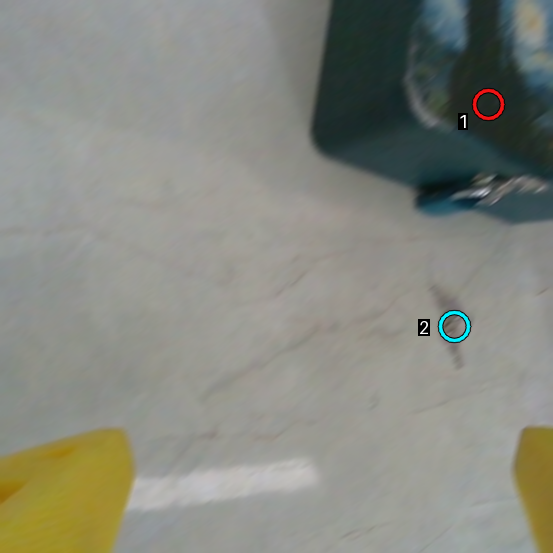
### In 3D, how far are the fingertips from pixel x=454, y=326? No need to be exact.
Something like 20 cm.

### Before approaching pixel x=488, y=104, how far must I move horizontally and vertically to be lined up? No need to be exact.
Adjust 7 cm right and 6 cm up.

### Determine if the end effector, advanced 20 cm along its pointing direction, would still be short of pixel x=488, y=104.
no

